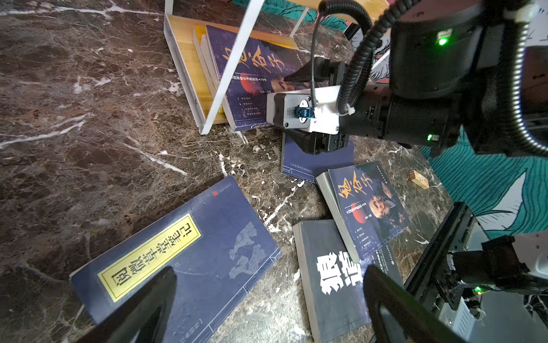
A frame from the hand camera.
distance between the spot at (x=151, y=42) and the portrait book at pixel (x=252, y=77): 18.8cm
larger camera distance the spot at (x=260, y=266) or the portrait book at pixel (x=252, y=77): The portrait book at pixel (x=252, y=77)
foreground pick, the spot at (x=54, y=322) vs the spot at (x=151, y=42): The spot at (x=54, y=322)
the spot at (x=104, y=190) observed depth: 21.9cm
